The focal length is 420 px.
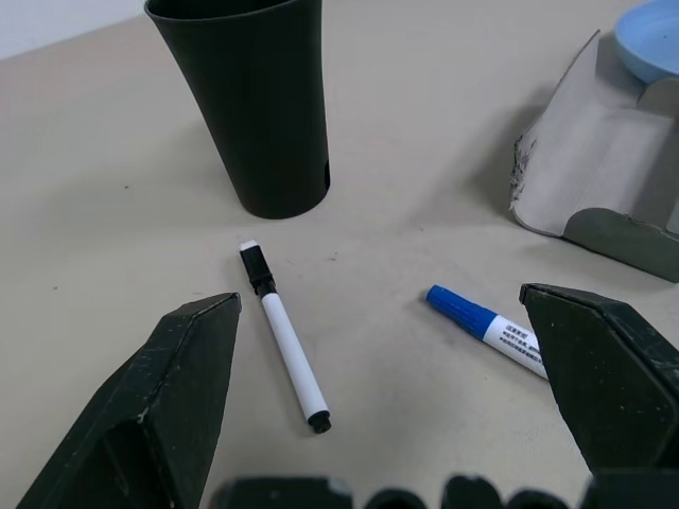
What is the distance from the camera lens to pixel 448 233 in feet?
0.671

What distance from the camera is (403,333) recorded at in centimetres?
17.0

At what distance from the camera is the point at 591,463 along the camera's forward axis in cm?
7.7

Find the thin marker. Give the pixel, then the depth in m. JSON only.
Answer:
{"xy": [283, 334], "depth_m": 0.166}

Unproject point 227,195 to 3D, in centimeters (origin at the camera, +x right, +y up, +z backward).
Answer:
(-6.4, 3.5, -24.1)

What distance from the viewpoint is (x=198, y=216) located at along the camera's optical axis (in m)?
0.231

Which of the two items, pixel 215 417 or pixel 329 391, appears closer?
pixel 215 417

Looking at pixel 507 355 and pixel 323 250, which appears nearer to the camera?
pixel 507 355

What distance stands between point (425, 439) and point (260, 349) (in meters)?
0.072

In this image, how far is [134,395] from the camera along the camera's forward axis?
6.1cm

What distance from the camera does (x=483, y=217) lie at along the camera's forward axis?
20.9 centimetres

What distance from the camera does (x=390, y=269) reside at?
193 mm

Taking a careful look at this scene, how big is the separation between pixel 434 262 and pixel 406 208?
0.039 metres

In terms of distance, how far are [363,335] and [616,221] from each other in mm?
115

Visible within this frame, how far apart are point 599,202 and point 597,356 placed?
0.162 m

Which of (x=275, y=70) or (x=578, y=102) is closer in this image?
(x=275, y=70)

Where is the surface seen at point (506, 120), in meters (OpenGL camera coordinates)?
(0.107, 0.087, -0.265)

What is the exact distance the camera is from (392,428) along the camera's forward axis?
5.70 inches
